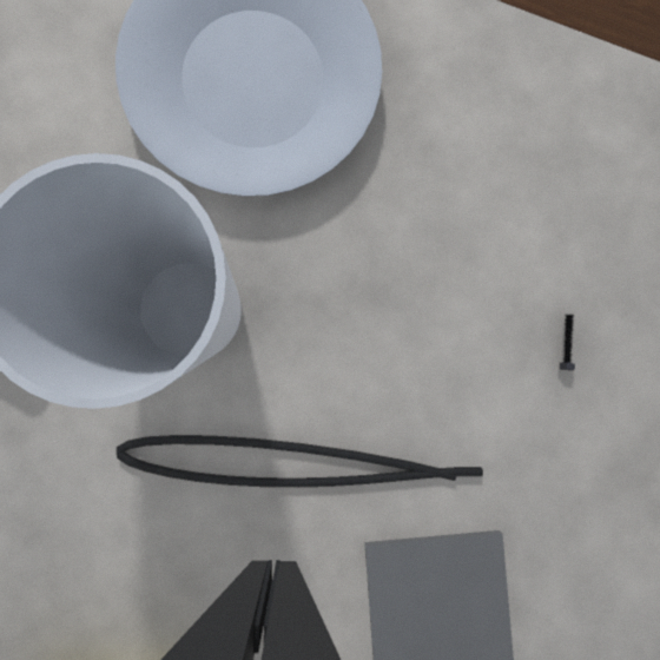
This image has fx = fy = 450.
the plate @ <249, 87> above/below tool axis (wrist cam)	20.7 centimeters up
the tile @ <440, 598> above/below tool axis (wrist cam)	7.7 centimeters down
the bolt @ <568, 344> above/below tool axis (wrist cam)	6.1 centimeters up
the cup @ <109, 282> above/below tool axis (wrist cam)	9.2 centimeters up
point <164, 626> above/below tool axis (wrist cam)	9.2 centimeters down
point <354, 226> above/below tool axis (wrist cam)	12.8 centimeters up
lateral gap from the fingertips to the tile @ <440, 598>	7.9 centimeters to the right
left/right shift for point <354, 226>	3.3 centimeters to the right
